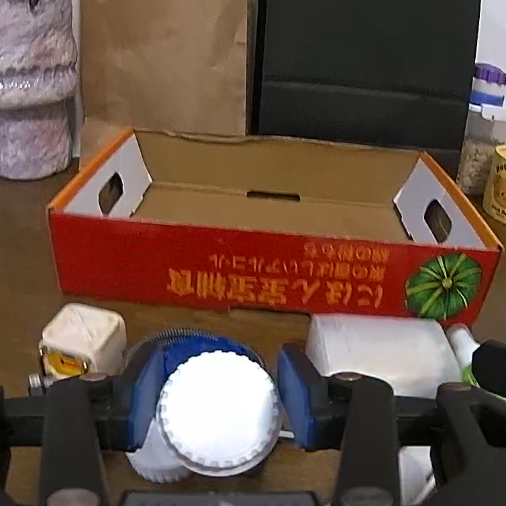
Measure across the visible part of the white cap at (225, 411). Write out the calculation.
Real size ≈ 3.2 cm
Opposite edges: (162, 431), (277, 395)
Size in pixels = √((277 − 162)² + (431 − 395)²) = 121 px
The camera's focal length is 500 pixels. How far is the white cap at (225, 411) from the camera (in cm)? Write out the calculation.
Depth = focal length × real size / size in pixels = 500 × 3.2 / 121 = 13.2 cm
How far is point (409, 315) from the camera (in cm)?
35.2
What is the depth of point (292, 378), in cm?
12.1
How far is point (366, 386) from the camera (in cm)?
9.8
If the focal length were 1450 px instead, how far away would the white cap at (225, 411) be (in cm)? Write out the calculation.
Depth = focal length × real size / size in pixels = 1450 × 3.2 / 121 = 38.3 cm
